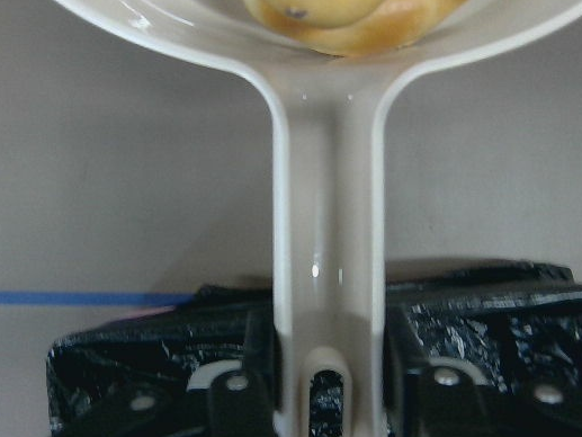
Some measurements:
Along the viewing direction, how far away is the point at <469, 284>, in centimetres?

About 37.4 centimetres.

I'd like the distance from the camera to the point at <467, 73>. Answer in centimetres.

About 36.9 centimetres.

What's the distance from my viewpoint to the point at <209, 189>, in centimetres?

About 36.9 centimetres.

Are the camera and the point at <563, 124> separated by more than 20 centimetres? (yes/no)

Yes.

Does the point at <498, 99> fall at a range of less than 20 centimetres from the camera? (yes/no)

No.

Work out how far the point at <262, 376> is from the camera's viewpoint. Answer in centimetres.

About 11.9 centimetres.

